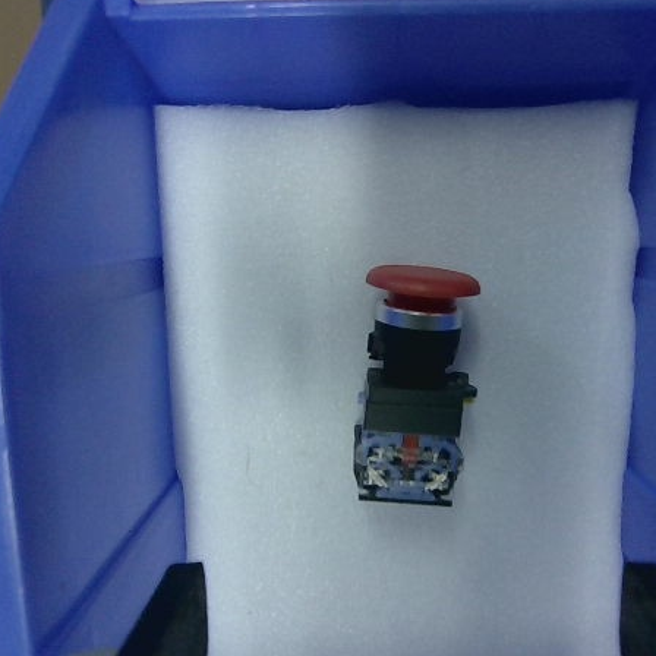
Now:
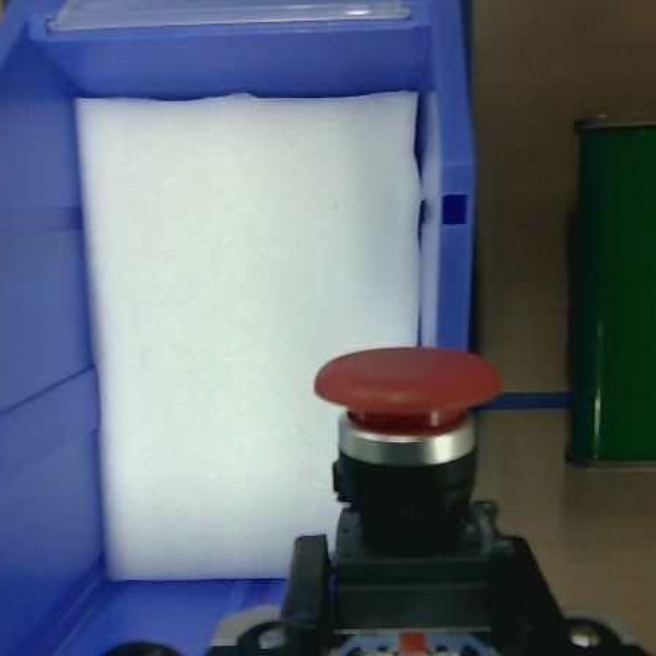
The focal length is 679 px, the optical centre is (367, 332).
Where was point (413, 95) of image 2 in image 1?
[632, 105]
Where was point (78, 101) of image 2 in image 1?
[159, 110]
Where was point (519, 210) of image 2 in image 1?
out of view
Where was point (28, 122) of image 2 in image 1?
[105, 139]
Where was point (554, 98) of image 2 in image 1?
out of view
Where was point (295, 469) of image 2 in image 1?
[451, 609]
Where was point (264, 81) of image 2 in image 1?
[429, 81]
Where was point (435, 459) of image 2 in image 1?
moved
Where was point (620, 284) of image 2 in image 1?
out of view
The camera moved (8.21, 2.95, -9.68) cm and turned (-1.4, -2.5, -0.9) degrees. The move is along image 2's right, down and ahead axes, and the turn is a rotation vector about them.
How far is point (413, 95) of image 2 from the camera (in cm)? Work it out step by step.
In image 1: (632, 105)
Lens distortion: small
Corrected for the turn = (632, 105) rotated by (1.4, 2.5, 0.9) degrees = (673, 87)
Disparity in x = 673 − 413 = 260 px
Pixels from centre = 673 − 367 = 306 px
Depth = (focal length × move right − pixels from centre × move ahead) ÷ disparity = (679 × 8.21 − 306 × (-9.68)) ÷ 260 = (5574.59 − (-2962.08)) ÷ 260 = 8536.67 ÷ 260 = 32.8 cm
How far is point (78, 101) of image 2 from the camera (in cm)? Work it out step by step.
In image 1: (159, 110)
Lens distortion: small
Corrected for the turn = (159, 110) rotated by (1.4, 2.5, 0.9) degrees = (193, 91)
Disparity in x = 193 − 78 = 115 px
Pixels from centre = 193 − 367 = -174 px
Depth = (focal length × move right − pixels from centre × move ahead) ÷ disparity = (679 × 8.21 − (-174) × (-9.68)) ÷ 115 = (5574.59 − 1684.32) ÷ 115 = 3890.27 ÷ 115 = 33.8 cm
